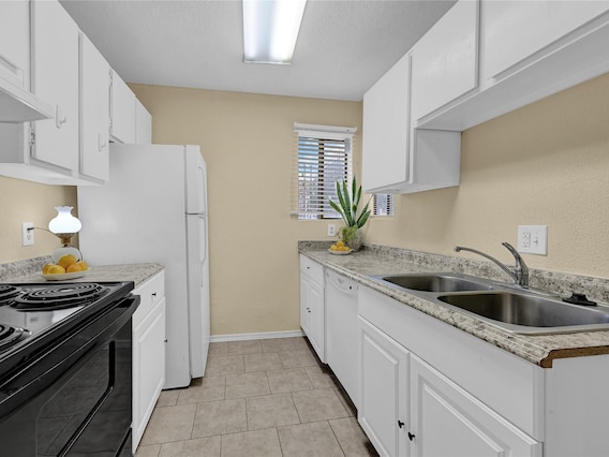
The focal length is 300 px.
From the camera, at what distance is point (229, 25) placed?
1.95 meters

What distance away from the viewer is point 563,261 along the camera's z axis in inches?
49.2

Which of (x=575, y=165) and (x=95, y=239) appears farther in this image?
(x=95, y=239)

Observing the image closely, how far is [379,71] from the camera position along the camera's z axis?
2608 millimetres

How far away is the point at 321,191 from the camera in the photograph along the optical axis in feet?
10.5

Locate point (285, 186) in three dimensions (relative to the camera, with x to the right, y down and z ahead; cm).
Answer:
(-20, -43, 308)

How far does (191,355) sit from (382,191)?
1836 millimetres

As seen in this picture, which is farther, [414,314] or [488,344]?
[414,314]

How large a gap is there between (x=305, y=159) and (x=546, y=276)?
2.29 metres

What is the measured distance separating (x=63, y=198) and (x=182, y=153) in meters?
0.90

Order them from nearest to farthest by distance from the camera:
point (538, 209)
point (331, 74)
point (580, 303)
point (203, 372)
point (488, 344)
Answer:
point (488, 344)
point (580, 303)
point (538, 209)
point (203, 372)
point (331, 74)

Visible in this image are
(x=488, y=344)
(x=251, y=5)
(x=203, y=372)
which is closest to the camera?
(x=488, y=344)

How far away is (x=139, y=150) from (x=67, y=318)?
5.14ft

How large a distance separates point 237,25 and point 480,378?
2.25 meters

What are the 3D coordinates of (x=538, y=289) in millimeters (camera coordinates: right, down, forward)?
(972, 252, 1308)

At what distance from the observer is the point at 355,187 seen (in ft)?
9.97

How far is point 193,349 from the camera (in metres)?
2.17

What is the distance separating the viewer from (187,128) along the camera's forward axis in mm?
2831

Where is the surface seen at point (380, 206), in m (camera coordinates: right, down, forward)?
(0.70, -0.21, 2.85)

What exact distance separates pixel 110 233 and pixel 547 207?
2433mm

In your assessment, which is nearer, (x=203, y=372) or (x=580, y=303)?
(x=580, y=303)

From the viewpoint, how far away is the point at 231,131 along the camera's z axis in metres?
2.93

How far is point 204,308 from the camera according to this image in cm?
239
